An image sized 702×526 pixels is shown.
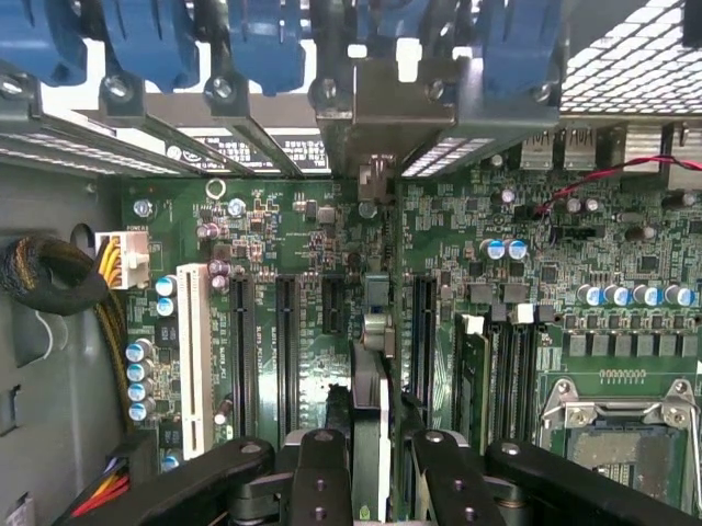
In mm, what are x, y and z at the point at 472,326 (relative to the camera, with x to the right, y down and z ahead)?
(50, 24, 179)

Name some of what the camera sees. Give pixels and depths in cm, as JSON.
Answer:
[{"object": "motherboard", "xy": [527, 252], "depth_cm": 19.5}]

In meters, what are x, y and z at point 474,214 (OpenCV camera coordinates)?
(0.056, -0.024, 0.193)

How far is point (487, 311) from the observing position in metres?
0.185

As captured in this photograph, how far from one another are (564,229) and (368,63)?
14.0cm

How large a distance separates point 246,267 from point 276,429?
77 mm

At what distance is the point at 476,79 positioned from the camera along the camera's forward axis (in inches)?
3.15

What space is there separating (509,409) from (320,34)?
182mm

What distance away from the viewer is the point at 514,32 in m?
0.068

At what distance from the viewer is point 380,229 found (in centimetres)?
19.4

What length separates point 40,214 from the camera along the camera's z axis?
15.1 cm

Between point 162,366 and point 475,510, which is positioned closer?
point 475,510

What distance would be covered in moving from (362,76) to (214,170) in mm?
110

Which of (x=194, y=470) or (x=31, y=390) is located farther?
(x=31, y=390)

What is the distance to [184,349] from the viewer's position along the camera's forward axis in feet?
0.612

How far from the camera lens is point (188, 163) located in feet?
0.521

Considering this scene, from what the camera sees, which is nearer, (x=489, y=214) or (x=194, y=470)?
(x=194, y=470)

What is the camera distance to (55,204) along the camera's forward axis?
15.9cm
